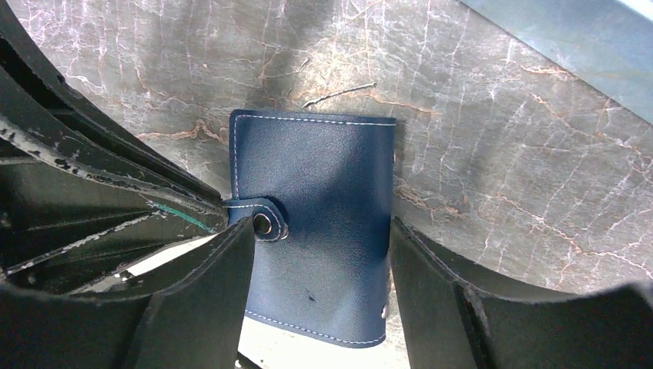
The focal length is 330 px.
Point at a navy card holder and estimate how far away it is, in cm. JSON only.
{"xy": [311, 159], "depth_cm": 14.3}
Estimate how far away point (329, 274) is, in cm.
15.1
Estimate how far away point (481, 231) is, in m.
0.146
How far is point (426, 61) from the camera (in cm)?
13.6
